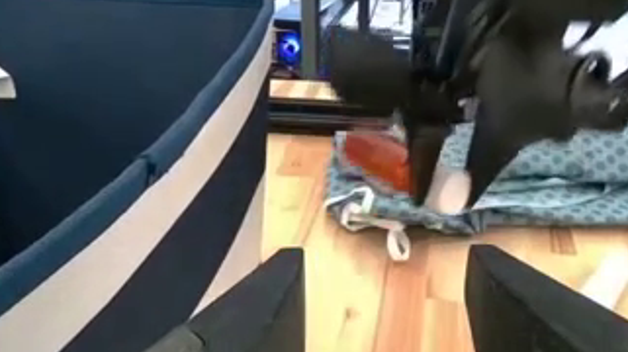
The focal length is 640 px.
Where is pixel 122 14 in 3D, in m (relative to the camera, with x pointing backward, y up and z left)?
(-0.396, 0.101, 0.119)

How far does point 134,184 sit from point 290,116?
658mm

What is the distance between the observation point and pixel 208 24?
0.386 metres

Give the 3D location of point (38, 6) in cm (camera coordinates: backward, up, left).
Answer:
(-40.3, 10.7, 17.4)

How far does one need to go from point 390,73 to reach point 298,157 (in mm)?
412

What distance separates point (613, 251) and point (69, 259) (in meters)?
0.534

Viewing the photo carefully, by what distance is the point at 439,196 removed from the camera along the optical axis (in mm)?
420

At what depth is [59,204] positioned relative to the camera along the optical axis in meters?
0.469

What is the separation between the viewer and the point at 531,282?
88mm

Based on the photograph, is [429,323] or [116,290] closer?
[116,290]

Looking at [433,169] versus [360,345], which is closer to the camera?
[433,169]

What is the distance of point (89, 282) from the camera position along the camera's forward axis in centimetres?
16.4

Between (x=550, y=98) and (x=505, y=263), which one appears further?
(x=550, y=98)

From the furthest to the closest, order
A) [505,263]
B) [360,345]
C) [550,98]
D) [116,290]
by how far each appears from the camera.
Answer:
[360,345], [550,98], [116,290], [505,263]

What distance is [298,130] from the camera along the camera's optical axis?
82.2 cm

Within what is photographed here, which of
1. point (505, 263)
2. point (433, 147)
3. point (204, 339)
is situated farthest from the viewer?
point (433, 147)

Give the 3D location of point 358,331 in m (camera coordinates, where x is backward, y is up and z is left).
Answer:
(-0.487, -0.119, -0.035)

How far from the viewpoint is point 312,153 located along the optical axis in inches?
30.13

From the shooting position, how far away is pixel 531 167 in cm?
64.1

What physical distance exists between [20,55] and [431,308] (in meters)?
0.354

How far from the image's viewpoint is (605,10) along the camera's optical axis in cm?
26.3

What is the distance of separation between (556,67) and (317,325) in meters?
0.282

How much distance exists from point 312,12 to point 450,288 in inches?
75.55
